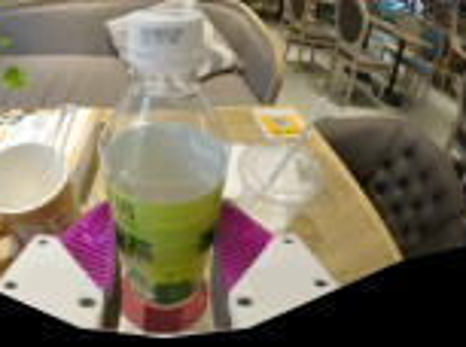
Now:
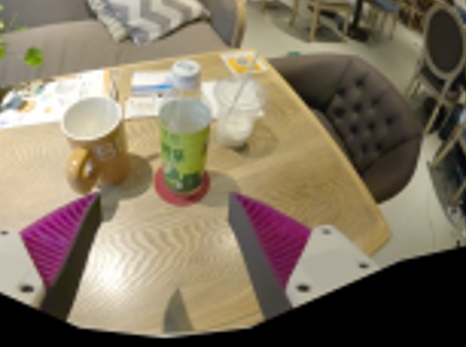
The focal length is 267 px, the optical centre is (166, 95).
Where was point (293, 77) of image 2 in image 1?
[337, 145]
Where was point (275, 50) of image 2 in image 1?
[310, 113]
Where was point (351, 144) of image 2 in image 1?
[391, 227]
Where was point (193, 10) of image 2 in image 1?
[225, 59]
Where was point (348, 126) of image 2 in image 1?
[389, 204]
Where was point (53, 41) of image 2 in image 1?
[66, 72]
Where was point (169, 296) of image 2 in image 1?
out of view
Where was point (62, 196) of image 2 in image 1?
out of view
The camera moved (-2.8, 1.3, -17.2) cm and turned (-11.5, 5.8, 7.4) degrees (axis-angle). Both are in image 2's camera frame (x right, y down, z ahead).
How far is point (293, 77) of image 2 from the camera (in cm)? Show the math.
Same point in image 1: (337, 145)
Lens distortion: too large to triangulate
Depth: about 86.5 cm
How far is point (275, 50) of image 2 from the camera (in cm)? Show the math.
Same point in image 1: (310, 113)
Lens distortion: too large to triangulate
Depth: about 215.4 cm
